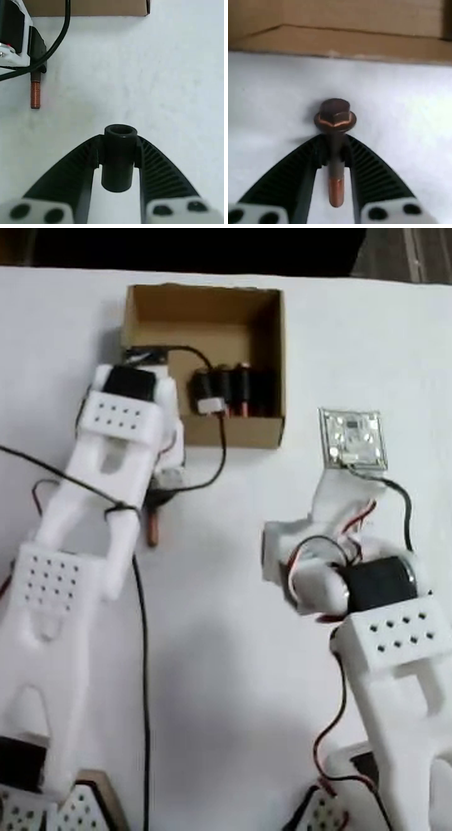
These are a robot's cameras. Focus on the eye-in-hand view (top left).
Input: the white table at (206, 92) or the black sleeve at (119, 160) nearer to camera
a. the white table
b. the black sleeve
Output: b
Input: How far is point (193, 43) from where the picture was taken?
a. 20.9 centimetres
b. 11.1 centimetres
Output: a
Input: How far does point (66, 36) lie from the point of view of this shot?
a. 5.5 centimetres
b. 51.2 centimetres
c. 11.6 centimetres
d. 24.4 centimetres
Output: d
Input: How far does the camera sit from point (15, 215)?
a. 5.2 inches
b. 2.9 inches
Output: b
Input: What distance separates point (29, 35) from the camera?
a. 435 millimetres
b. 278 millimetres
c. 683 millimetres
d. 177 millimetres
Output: d
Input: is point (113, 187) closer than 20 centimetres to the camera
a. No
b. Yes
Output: b
